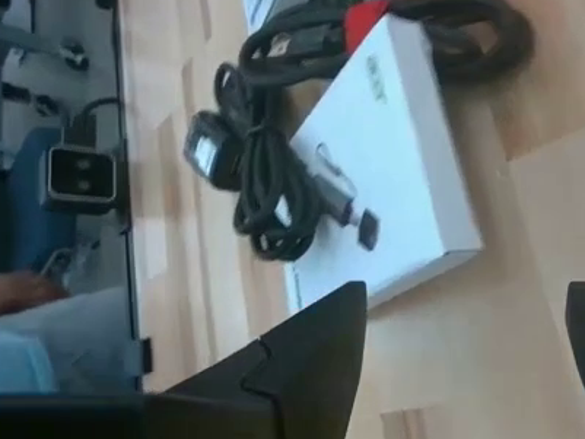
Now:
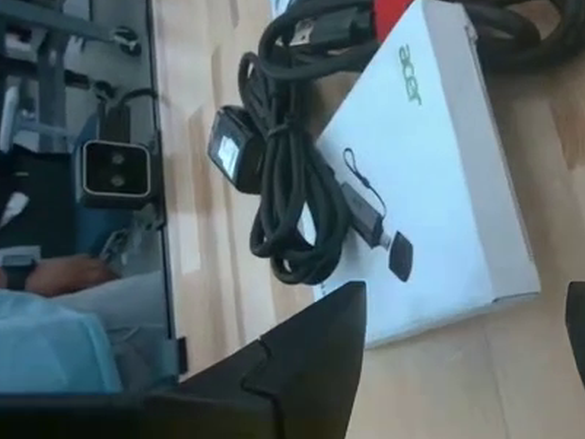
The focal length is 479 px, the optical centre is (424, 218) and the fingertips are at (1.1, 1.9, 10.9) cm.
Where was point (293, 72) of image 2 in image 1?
[271, 79]
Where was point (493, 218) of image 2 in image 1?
[445, 192]
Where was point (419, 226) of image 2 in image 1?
[385, 204]
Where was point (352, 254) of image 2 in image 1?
[324, 234]
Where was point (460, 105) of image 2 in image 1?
[419, 105]
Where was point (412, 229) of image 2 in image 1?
[379, 207]
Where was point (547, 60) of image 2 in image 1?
[488, 71]
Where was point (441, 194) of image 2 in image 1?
[403, 175]
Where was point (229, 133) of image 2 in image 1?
[206, 135]
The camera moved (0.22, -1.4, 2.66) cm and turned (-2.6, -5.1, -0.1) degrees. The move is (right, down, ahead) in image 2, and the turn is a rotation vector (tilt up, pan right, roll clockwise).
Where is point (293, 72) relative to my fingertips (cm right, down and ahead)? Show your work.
In image 1: (271, 79)
Lens distortion: small
Corrected for the turn = (271, 79) rotated by (2.6, 5.1, 0.1) degrees = (315, 59)
Shift in x = 315 - 293 = 22 px
Pixels from centre = 315 - 424 = -109 px
Depth = (focal length * move right - pixels from centre * move ahead) / shift = (479 * 0.22 - (-109) * 2.66) / 22 = (105.38 - (-289.94)) / 22 = 395.32 / 22 = 18.0 cm
Right of the camera = (x - centre x) * depth / focal length = (293 - 424) * 18.0 / 479 = -4.9 cm
Down from the camera = (y - centre y) * depth / focal length = (72 - 218) * 18.0 / 479 = -5.5 cm
From the fingertips = (right, down, depth) - fingertips = (-4.9, -5.5, 18.0) - (1.1, 1.9, 10.9) = (-6.0, -7.4, 7.1) cm
Between the fingers? no
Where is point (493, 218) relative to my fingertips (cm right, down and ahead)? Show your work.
In image 1: (445, 192)
Lens distortion: small
Corrected for the turn = (445, 192) rotated by (2.6, 5.1, 0.1) degrees = (488, 170)
Shift in y = 170 - 218 = -48 px
Pixels from centre = 170 - 218 = -48 px
Depth = (focal length * move down - pixels from centre * move ahead) / shift = (479 * (-1.4) - (-48) * 2.66) / (-48) = (-670.6 - (-127.68)) / (-48) = -542.92 / (-48) = 11.3 cm
Right of the camera = (x - centre x) * depth / focal length = (493 - 424) * 11.3 / 479 = 1.6 cm
Down from the camera = (y - centre y) * depth / focal length = (218 - 218) * 11.3 / 479 = 0.0 cm
From the fingertips = (right, down, depth) - fingertips = (1.6, 0.0, 11.3) - (1.1, 1.9, 10.9) = (0.5, -1.9, 0.4) cm
Between the fingers? maybe
